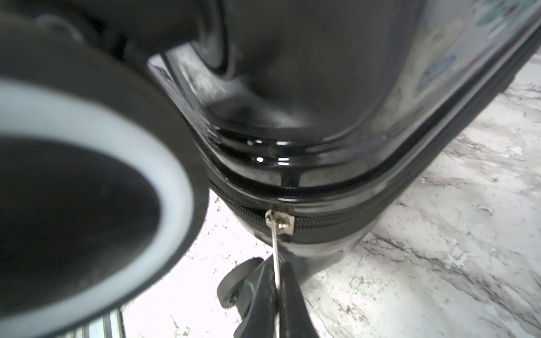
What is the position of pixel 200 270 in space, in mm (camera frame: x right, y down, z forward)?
(-96, 129, 257)

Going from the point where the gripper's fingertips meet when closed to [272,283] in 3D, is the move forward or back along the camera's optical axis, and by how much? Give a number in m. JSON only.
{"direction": "back", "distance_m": 0.018}

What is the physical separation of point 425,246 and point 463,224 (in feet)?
0.151

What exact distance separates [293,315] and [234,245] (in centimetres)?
21.7

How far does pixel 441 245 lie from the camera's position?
0.647ft

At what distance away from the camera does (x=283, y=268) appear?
0.084 meters

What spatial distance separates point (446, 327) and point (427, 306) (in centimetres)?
1.7

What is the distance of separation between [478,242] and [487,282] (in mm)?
34

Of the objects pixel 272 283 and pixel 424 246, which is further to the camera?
pixel 424 246

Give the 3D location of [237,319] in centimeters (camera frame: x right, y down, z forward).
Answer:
(-3.9, 15.9, 21.3)

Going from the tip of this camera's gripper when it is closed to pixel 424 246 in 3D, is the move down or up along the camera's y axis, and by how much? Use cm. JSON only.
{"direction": "down", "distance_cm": 2.7}

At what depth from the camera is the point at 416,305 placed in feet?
0.582

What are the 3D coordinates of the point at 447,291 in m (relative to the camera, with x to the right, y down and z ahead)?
(0.165, 0.108, 0.177)

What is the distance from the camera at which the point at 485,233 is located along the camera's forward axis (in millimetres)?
192

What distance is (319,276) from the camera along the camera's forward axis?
0.213m

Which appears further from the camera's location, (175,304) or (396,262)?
(175,304)

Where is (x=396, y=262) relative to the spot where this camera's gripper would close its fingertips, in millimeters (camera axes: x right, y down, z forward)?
(132, 42, 105)

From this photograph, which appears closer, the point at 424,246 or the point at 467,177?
the point at 424,246

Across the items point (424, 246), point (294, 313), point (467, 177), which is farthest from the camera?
point (467, 177)

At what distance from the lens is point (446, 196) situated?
0.221m

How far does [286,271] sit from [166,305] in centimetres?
24.8

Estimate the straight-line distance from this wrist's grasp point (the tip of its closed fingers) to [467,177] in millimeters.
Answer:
270

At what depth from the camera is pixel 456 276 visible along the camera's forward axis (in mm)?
181

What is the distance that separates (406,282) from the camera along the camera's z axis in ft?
0.621

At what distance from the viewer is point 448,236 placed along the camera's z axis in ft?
0.655

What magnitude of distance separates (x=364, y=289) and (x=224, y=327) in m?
0.159

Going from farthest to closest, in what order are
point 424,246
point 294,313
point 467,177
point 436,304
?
point 467,177, point 424,246, point 436,304, point 294,313
